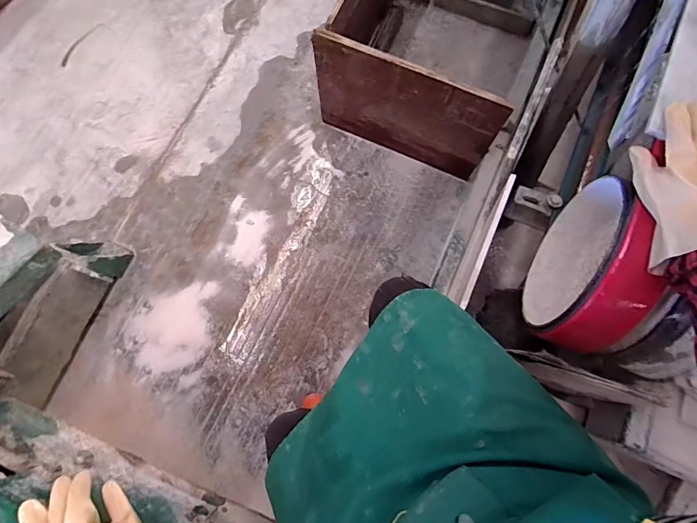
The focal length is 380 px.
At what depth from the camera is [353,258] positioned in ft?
4.159

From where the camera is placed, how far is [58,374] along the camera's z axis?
1.146 m

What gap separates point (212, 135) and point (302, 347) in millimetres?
839

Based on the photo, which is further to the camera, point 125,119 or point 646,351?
point 125,119

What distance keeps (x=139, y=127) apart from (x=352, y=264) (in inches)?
36.94

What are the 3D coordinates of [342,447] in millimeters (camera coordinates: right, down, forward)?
(-8, 260, 531)

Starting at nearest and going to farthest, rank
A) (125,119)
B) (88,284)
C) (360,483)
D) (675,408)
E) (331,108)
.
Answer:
(360,483) → (675,408) → (88,284) → (331,108) → (125,119)

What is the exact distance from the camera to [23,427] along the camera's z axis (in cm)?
67.1

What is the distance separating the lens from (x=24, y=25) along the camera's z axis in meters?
1.499

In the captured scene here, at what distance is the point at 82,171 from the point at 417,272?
4.056 feet

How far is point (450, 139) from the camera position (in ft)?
3.829

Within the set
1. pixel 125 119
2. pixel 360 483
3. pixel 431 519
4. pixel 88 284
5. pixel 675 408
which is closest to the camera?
pixel 431 519

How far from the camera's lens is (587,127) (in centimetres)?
83.5

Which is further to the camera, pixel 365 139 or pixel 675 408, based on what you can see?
pixel 365 139

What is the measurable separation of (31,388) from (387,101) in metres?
1.287

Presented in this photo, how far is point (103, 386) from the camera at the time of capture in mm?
1168

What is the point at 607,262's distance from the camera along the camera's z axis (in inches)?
19.27

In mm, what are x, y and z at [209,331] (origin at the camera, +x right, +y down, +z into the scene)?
(-445, 224, 1211)

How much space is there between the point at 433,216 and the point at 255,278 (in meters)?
0.636

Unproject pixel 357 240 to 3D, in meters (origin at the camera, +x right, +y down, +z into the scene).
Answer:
(0.030, -0.070, 1.283)

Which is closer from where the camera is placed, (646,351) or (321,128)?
(646,351)

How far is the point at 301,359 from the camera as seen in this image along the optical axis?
119.0cm

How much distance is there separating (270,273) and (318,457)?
79.4cm
